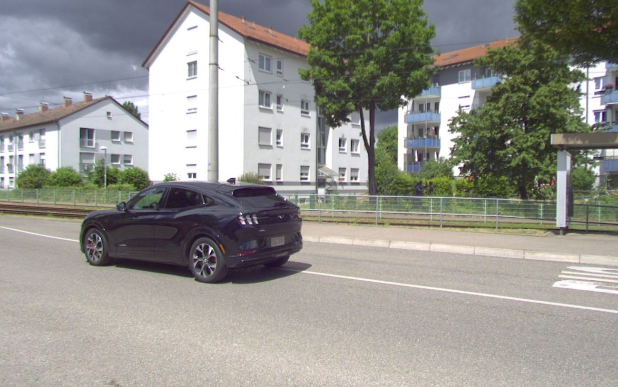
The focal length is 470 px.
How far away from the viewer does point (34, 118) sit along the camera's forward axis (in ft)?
218

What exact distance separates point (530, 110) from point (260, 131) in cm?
1866

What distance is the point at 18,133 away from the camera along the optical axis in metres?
61.5

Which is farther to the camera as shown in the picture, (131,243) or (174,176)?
(174,176)

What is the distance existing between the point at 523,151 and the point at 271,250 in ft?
67.6

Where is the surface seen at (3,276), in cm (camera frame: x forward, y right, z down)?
(826, -522, 137)

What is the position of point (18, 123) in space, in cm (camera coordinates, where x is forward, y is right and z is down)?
(6896, -4167, -978)

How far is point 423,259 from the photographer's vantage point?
9.58 m

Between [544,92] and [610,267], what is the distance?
692 inches

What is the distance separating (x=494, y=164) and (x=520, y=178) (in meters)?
1.52

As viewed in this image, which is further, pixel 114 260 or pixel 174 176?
pixel 174 176

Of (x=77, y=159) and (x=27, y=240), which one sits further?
(x=77, y=159)

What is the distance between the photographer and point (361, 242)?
38.2 feet

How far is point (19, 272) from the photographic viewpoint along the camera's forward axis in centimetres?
849

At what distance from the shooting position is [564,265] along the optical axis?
8933 mm

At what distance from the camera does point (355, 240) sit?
11.3m

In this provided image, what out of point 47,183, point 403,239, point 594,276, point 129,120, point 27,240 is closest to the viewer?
point 594,276

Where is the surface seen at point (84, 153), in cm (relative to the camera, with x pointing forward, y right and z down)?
(5499, -2566, -450)

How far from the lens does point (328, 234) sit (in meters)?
7.34

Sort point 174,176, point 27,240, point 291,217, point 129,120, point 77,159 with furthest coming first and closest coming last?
point 129,120 > point 77,159 > point 174,176 > point 27,240 > point 291,217

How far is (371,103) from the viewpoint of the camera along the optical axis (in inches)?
1087

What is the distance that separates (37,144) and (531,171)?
55.2 metres

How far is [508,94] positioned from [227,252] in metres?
23.9
